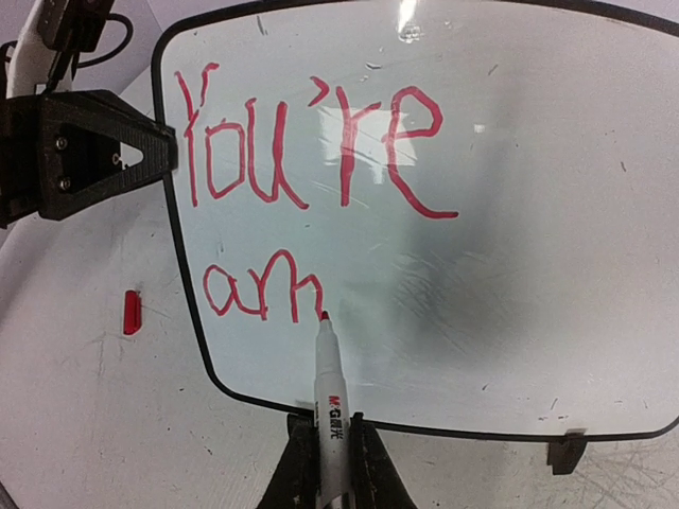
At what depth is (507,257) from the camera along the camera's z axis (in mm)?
133

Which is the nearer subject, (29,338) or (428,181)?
(428,181)

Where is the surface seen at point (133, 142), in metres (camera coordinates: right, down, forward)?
(-0.091, -0.053, 0.146)

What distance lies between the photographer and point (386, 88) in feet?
0.390

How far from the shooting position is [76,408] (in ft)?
0.849

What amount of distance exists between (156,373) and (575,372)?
0.290 meters

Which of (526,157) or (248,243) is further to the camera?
(248,243)

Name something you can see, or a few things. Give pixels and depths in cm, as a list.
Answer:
- white marker (330, 391): 10.3 cm

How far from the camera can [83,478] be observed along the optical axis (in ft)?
0.731

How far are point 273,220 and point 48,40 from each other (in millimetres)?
157

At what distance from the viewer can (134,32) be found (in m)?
0.579

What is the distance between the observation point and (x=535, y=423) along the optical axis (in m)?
0.164

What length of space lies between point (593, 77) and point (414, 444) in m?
0.214

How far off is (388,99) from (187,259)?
125mm

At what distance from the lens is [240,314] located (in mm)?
184

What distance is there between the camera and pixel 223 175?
0.152 m

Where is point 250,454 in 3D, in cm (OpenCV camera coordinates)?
(-5.4, 13.3, 21.9)

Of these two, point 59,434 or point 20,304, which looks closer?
point 59,434
